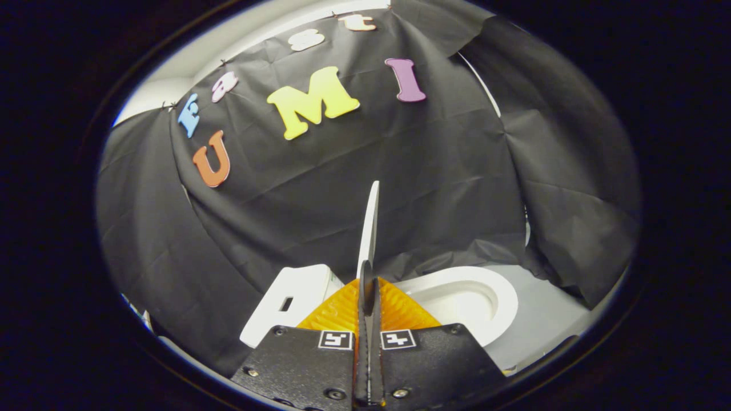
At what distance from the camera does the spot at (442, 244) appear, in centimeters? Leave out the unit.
103.9

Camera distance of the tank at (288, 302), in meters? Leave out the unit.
0.378

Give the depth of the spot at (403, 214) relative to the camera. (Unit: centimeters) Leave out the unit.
97.0

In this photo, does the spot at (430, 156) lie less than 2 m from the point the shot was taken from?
yes

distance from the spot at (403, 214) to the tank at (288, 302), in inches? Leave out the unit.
29.4

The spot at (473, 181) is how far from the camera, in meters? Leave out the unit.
0.871

